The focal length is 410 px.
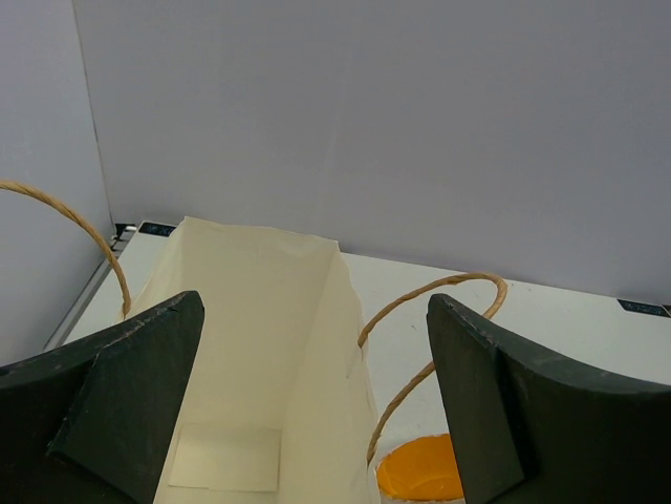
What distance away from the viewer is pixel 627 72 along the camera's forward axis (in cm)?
59.4

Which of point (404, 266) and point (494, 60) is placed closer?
point (494, 60)

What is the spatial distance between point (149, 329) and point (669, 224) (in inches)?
37.51

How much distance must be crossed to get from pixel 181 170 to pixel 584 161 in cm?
68.2

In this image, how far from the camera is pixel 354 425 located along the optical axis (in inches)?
9.67

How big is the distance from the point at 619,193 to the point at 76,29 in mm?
900

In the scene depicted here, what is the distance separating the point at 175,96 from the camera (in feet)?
2.05

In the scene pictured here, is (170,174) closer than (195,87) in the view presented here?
No

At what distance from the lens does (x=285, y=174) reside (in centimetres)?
71.3

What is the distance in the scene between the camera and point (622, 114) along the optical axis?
2.076 feet

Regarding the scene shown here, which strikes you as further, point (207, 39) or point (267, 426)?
point (207, 39)

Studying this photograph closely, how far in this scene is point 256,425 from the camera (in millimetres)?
495

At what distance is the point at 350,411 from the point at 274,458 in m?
0.27

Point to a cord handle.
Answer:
(420, 291)

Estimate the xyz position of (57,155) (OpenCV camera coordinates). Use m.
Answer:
(-0.370, -0.137, 0.557)

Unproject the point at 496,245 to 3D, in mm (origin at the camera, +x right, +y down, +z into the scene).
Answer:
(329, -21, 800)

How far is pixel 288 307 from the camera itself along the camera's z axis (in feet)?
1.19

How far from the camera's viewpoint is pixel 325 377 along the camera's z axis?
1.079 ft
